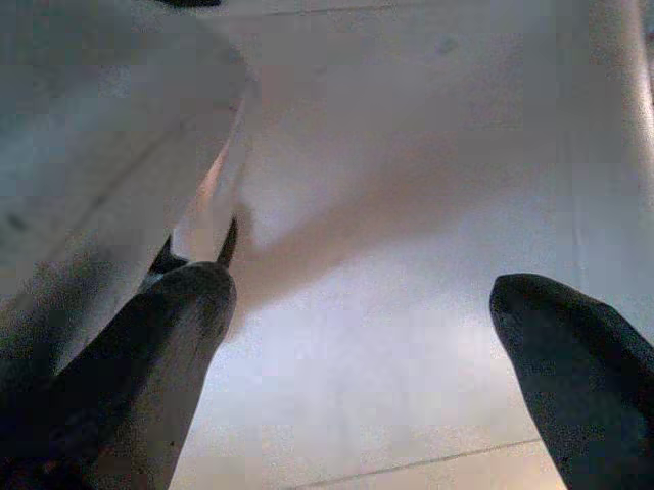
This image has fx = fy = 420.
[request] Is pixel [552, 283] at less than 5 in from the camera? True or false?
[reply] True.
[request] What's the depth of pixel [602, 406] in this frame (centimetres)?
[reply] About 6.6 cm.
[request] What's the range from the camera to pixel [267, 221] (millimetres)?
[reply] About 551 mm.
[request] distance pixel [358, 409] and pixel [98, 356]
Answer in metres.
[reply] About 0.564 m.
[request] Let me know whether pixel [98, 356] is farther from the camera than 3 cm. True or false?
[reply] True.
